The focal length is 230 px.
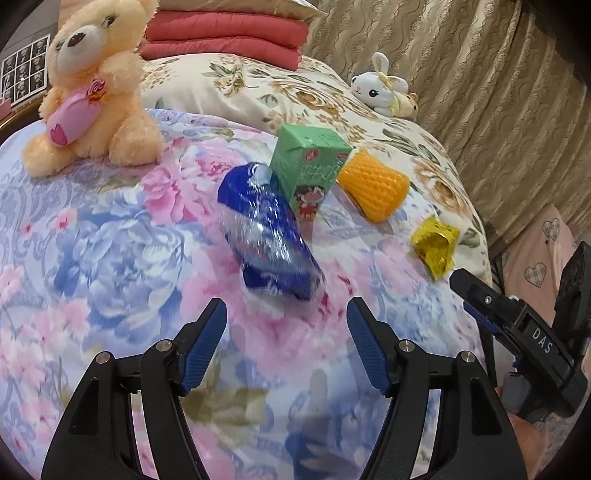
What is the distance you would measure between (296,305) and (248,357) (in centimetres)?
5.2

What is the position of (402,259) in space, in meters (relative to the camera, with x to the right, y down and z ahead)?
(0.129, 0.018, 0.225)

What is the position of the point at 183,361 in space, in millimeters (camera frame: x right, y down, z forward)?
(-35, 42, 67)

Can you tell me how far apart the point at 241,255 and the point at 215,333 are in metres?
0.06

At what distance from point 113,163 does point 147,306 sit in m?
0.17

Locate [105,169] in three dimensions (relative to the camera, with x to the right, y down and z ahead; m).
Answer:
(-0.191, -0.078, 0.179)

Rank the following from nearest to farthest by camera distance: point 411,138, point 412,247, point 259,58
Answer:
1. point 412,247
2. point 411,138
3. point 259,58

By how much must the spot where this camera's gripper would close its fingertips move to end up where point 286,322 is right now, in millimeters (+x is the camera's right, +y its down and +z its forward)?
(2, 20, 19)

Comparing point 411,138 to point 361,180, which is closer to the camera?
point 361,180

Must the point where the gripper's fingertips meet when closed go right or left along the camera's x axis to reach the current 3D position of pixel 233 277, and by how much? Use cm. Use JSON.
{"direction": "left", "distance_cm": 3.6}

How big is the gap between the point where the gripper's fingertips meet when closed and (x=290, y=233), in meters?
0.04

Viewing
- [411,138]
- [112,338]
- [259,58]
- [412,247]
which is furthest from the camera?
[259,58]

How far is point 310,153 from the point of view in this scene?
146 millimetres

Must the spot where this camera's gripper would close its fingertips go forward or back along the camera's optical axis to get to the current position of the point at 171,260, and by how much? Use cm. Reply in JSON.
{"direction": "forward", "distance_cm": 2.0}

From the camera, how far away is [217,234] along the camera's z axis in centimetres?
17.7

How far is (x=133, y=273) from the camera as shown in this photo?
0.13 meters

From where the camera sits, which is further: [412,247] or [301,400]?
[412,247]

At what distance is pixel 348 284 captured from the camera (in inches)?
7.23

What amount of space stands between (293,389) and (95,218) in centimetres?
20.4

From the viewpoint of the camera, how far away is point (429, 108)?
99.7 cm

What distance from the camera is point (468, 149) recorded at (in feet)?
3.33

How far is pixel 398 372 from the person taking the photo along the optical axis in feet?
0.20

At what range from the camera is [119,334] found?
0.346 feet

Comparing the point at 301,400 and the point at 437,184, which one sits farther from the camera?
the point at 437,184

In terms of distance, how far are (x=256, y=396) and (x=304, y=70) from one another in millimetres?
955

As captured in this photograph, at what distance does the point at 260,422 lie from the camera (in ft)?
0.33

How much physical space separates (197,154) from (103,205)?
0.395 ft
